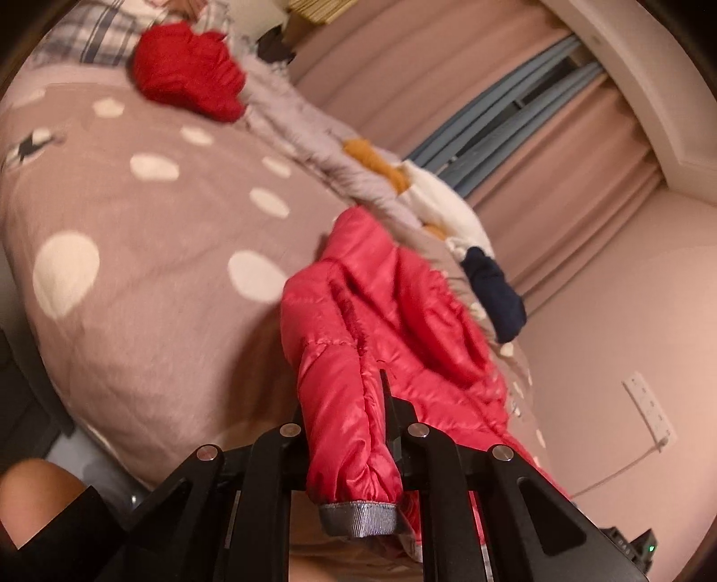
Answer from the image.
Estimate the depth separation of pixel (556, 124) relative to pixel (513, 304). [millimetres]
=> Approx. 197 millimeters.
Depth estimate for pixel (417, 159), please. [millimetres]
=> Approx. 1306 millimeters.
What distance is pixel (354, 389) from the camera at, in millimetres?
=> Approx. 89 millimeters.
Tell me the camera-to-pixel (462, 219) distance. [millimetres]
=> Approx. 872 millimeters.
